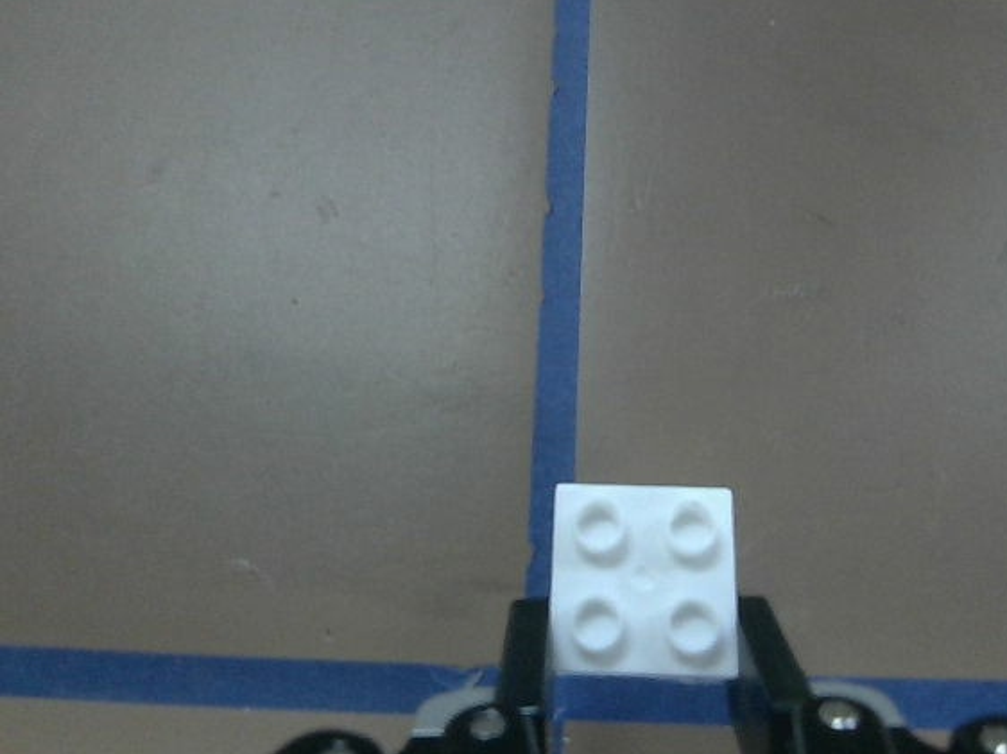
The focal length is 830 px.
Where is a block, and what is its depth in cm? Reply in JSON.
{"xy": [642, 593], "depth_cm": 14.0}
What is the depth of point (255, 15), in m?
0.232
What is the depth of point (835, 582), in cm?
18.2
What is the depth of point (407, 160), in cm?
21.7
